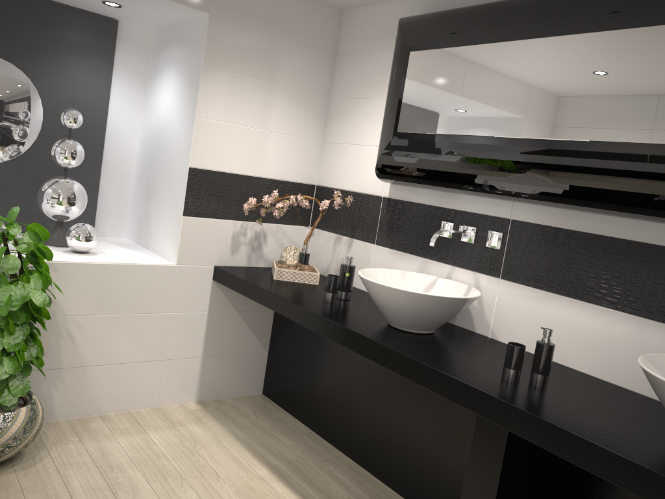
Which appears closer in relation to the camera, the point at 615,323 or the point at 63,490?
the point at 615,323

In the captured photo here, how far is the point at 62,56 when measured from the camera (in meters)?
3.47

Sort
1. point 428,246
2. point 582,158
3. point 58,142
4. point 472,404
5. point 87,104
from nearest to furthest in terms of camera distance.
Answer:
point 472,404 < point 582,158 < point 428,246 < point 58,142 < point 87,104

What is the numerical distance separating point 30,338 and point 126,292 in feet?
1.84

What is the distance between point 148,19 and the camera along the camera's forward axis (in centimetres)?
351

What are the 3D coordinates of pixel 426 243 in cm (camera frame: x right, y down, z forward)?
(49, 7, 301)

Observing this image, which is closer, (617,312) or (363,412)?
(617,312)

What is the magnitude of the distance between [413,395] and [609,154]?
1414mm

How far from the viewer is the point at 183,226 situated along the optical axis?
3.25 m

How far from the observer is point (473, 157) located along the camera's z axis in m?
2.50

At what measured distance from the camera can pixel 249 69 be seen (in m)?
3.35

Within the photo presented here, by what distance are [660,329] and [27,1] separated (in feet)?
11.8

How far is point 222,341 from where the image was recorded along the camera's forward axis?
3.53 meters

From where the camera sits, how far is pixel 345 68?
11.9 feet

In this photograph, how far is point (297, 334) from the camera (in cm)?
352

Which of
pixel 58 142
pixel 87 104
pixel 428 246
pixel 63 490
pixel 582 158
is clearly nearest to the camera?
pixel 582 158

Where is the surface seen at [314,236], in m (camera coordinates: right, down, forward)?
(-0.12, 0.04, 3.76)

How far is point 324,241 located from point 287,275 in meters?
0.48

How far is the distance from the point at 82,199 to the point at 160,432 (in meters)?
1.37

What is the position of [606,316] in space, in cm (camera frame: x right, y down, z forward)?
(108, 34, 226)

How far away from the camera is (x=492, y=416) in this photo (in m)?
1.87

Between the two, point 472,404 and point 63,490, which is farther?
point 63,490

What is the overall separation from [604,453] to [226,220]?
2.39 meters
